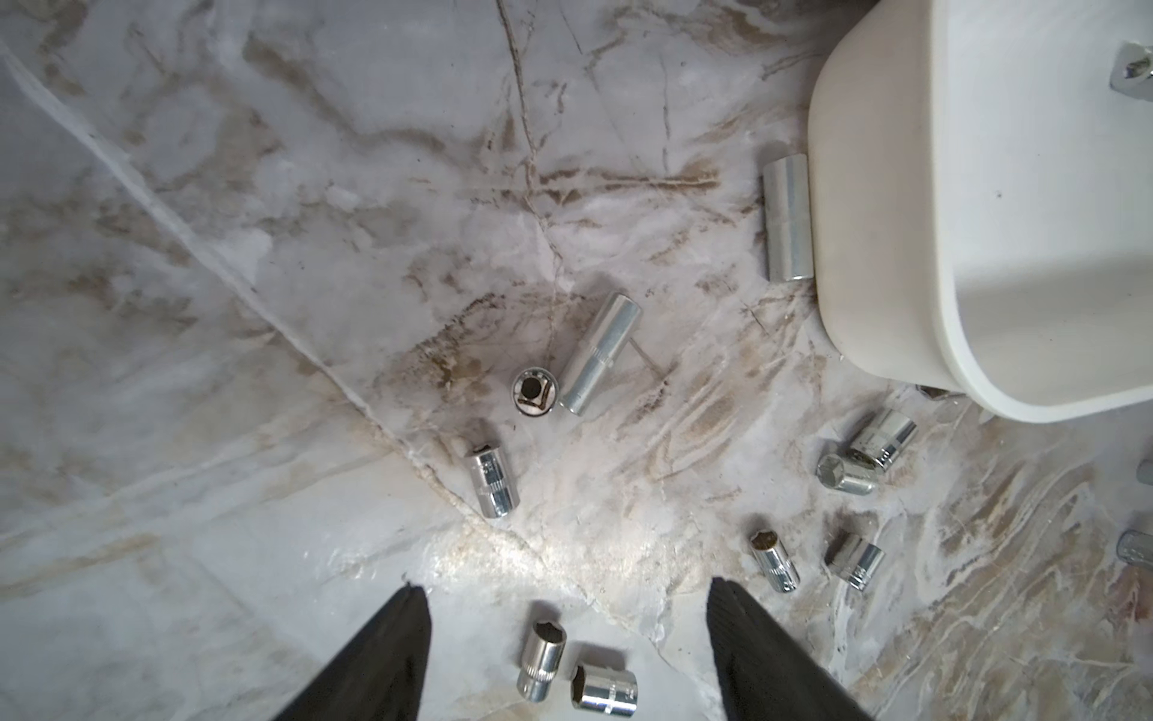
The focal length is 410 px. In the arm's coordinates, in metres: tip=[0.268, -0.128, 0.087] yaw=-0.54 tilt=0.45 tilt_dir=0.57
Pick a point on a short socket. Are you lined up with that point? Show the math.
Short socket: at (494, 484)
Going straight down, the gripper lands at: (531, 488)
Error right in the picture: about -0.015 m
Error up in the picture: about 0.008 m
Picture right, in the arm's axes = (cos(yaw), sin(yaw)) = (cos(-0.54), sin(-0.54)) = (0.858, -0.514)
Picture up, in the arm's axes = (-sin(yaw), cos(yaw)) = (0.514, 0.858)
Move = error right * picture right + error up * picture up = -0.015 * (0.858, -0.514) + 0.008 * (0.514, 0.858) = (-0.009, 0.015) m
Goal = tip + move = (0.268, -0.128) + (-0.009, 0.015) = (0.259, -0.113) m
Length of the move = sqrt((-0.009)^2 + 0.015^2) = 0.017 m
Lined up (within 0.02 m)? 0.017 < 0.02, so yes
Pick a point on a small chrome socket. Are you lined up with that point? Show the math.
Small chrome socket: at (770, 554)
Going straight down, the gripper lands at: (531, 488)
Error right in the picture: about 0.106 m
Error up in the picture: about -0.032 m
Picture right, in the arm's axes = (cos(yaw), sin(yaw)) = (cos(-0.54), sin(-0.54)) = (0.858, -0.514)
Picture up, in the arm's axes = (-sin(yaw), cos(yaw)) = (0.514, 0.858)
Move = error right * picture right + error up * picture up = 0.106 * (0.858, -0.514) + (-0.032) * (0.514, 0.858) = (0.074, -0.082) m
Goal = tip + move = (0.268, -0.128) + (0.074, -0.082) = (0.342, -0.210) m
Length of the move = sqrt(0.074^2 + (-0.082)^2) = 0.110 m
Lined up (within 0.02 m)? 0.110 >= 0.02, so no
